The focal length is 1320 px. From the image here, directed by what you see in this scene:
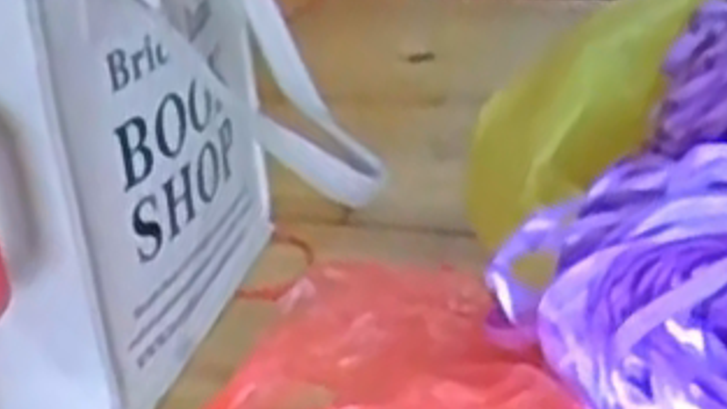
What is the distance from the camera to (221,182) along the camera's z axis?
715mm

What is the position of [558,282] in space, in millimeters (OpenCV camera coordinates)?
(82, 33, 553)

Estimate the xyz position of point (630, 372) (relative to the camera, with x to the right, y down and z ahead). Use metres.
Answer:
(0.108, 0.068, 0.534)

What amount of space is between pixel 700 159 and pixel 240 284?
288 millimetres

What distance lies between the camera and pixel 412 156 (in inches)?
36.87

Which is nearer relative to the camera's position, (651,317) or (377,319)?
(651,317)

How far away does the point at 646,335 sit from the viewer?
1.734 feet

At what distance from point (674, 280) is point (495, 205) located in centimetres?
21.3

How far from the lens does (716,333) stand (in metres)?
0.55

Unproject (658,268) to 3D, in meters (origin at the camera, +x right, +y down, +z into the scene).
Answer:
(0.121, 0.026, 0.544)

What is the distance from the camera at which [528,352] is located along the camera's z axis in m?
0.56

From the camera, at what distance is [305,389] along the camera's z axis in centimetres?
60.6

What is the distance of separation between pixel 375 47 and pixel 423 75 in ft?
0.18

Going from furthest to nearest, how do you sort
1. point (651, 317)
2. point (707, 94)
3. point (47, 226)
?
point (707, 94) > point (47, 226) > point (651, 317)

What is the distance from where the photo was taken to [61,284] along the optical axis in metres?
0.60

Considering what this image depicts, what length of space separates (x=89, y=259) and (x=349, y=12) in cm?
61.3

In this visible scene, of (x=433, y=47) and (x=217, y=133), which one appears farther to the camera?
(x=433, y=47)

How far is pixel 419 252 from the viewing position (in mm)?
792

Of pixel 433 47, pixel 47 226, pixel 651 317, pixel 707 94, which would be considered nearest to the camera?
pixel 651 317

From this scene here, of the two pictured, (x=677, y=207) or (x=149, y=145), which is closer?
(x=677, y=207)

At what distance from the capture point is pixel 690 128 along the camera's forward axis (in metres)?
0.66

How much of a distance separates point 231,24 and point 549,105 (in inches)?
6.95

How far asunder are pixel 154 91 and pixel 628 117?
10.15 inches
